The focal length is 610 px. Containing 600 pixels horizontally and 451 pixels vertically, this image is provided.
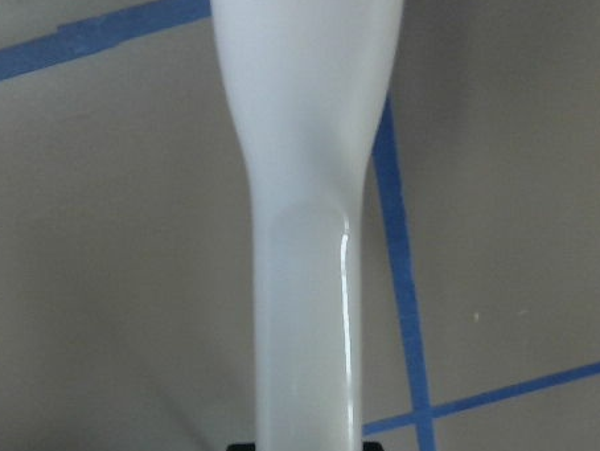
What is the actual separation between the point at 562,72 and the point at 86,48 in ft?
0.56

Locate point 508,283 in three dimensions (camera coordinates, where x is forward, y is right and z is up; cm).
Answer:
(28.8, 9.6, -2.7)

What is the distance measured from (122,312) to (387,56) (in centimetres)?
17.7

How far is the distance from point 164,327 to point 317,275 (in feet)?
0.53

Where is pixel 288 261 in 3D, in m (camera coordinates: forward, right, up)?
(0.128, -0.002, -0.007)

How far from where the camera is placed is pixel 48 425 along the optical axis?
0.961 ft

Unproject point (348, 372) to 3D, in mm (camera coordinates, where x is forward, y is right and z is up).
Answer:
(130, 10, -31)

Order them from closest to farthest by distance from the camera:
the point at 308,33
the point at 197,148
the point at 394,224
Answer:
the point at 308,33 < the point at 197,148 < the point at 394,224

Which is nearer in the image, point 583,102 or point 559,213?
point 583,102

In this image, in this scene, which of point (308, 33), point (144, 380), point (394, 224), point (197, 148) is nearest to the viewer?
point (308, 33)

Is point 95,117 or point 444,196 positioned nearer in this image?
point 95,117

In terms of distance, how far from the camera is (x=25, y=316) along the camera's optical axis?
25.5cm

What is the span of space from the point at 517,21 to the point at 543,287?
0.13 meters

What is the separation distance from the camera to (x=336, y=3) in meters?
0.12

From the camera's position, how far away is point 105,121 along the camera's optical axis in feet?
0.71

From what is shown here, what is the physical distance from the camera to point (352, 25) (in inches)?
4.92

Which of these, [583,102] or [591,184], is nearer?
[583,102]

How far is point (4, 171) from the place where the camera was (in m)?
0.22

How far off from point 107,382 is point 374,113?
0.21m

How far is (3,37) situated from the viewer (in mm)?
195

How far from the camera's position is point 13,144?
214mm

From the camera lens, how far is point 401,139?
23.8 cm
